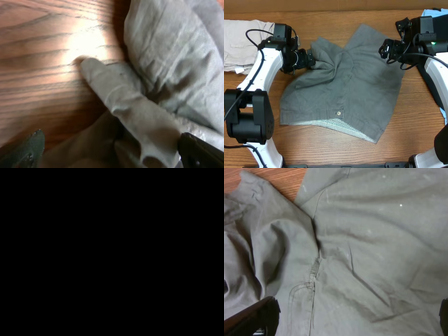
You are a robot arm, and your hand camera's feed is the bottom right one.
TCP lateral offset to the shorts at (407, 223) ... 65 millimetres right.
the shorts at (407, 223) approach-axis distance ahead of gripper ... 170 millimetres.
